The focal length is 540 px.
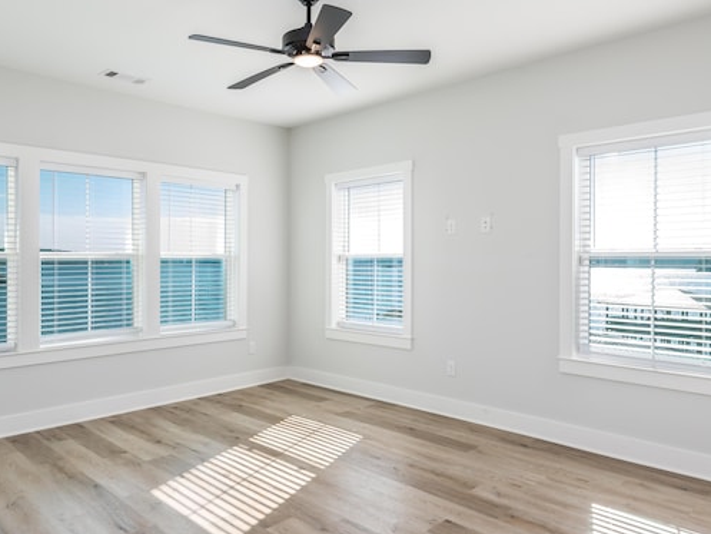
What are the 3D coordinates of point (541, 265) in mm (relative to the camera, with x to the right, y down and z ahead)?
(1387, -10, 4189)

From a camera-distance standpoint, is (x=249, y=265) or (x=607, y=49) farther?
(x=249, y=265)

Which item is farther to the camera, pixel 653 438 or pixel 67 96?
pixel 67 96

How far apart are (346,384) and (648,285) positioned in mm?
2913

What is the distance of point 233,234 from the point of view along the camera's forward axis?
5693mm

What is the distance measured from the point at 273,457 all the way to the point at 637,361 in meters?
2.55

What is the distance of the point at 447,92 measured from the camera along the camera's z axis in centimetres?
473

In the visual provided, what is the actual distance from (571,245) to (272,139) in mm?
3408

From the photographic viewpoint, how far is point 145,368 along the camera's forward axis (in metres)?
4.85

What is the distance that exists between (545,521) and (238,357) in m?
3.60

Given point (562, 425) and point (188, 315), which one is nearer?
point (562, 425)

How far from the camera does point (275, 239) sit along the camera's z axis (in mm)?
6060

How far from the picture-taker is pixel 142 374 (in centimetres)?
483

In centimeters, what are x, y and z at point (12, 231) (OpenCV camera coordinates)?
(-269, -28, 405)

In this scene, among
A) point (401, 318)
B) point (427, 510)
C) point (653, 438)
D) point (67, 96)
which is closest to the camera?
point (427, 510)

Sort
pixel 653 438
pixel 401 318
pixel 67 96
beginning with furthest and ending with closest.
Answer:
pixel 401 318 → pixel 67 96 → pixel 653 438

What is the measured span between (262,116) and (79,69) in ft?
6.27

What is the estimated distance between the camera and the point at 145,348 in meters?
4.84

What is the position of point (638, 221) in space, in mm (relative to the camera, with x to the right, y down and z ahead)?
(1901, -308, 3818)

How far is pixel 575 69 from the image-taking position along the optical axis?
4.01 metres

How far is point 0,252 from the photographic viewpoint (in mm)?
3971

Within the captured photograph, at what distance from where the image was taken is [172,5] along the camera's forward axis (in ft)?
10.3

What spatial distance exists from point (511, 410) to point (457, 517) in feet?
5.42
